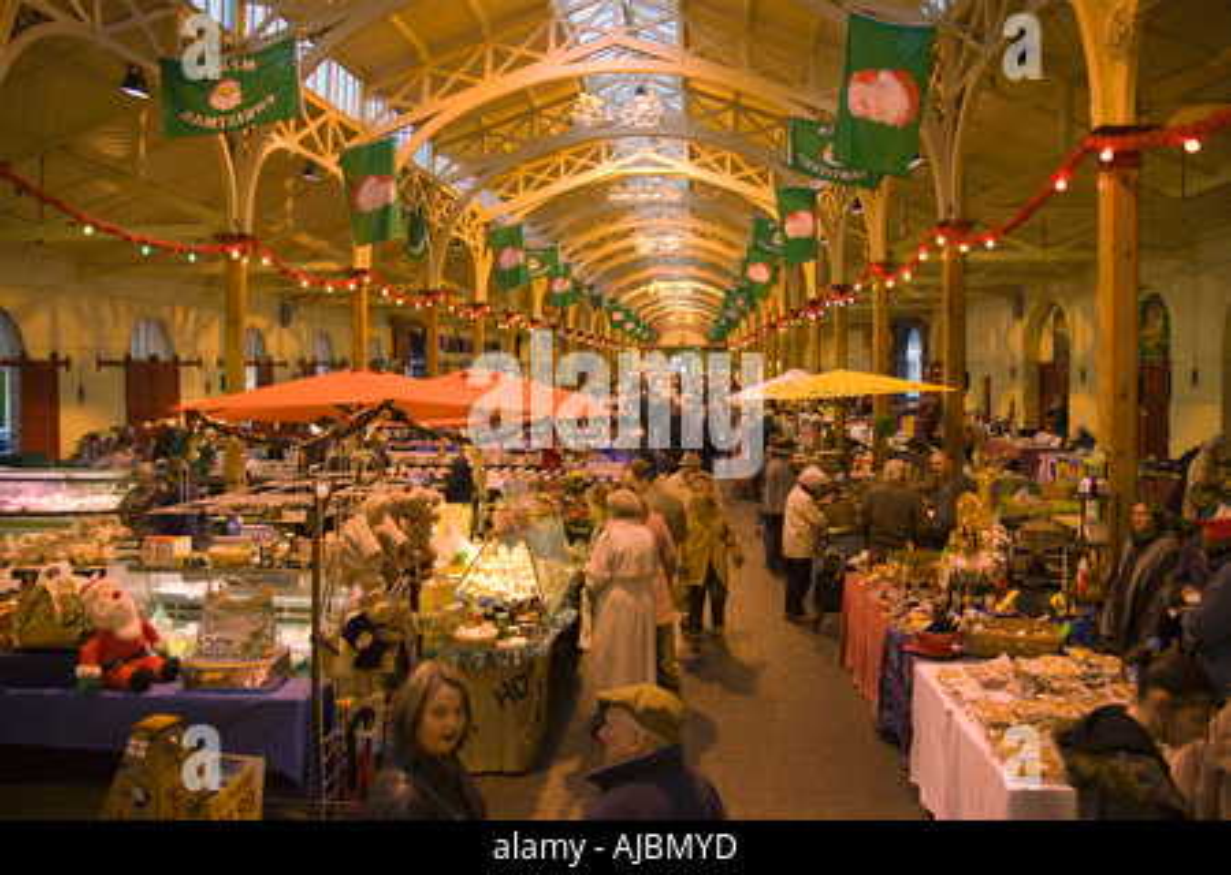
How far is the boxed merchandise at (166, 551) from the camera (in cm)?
700.0
